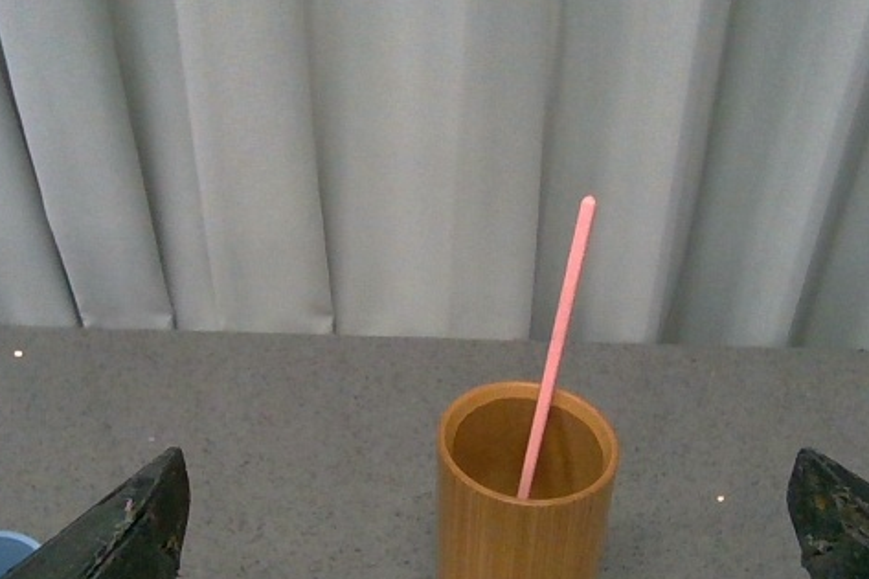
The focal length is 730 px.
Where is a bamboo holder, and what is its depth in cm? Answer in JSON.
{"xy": [522, 568], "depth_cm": 31.9}
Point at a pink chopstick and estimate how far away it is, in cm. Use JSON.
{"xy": [557, 350], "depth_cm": 35.1}
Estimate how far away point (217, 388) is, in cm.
56.9
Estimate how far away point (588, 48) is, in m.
0.539
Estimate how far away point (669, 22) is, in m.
0.502
